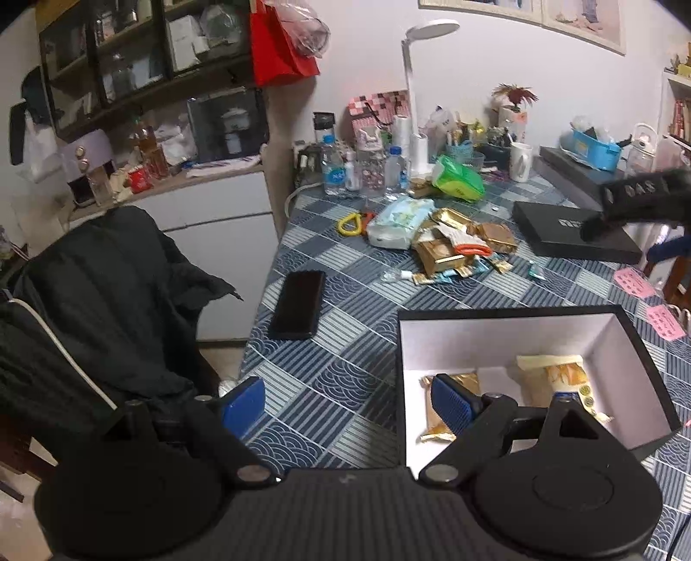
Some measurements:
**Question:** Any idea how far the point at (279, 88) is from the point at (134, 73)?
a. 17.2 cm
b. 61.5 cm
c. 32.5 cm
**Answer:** b. 61.5 cm

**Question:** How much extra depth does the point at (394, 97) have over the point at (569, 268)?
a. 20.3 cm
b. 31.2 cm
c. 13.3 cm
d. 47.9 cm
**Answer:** d. 47.9 cm

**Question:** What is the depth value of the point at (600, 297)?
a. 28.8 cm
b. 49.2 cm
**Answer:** b. 49.2 cm

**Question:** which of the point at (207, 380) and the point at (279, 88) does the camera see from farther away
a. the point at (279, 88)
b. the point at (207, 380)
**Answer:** a. the point at (279, 88)

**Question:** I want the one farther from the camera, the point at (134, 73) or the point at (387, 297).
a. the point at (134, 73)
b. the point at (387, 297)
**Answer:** a. the point at (134, 73)

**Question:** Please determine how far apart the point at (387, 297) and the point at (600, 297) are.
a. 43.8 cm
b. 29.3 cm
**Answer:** a. 43.8 cm

